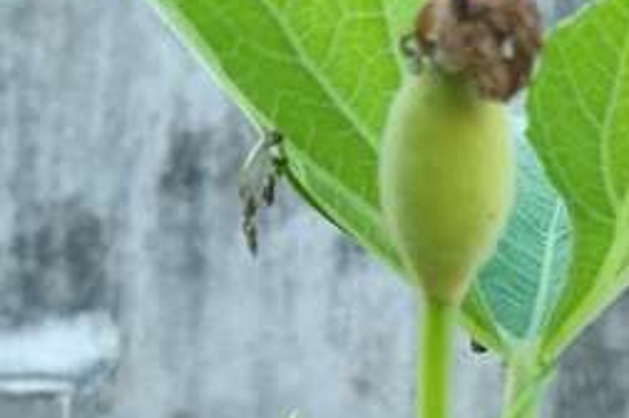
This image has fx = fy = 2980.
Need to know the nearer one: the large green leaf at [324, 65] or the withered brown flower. The withered brown flower
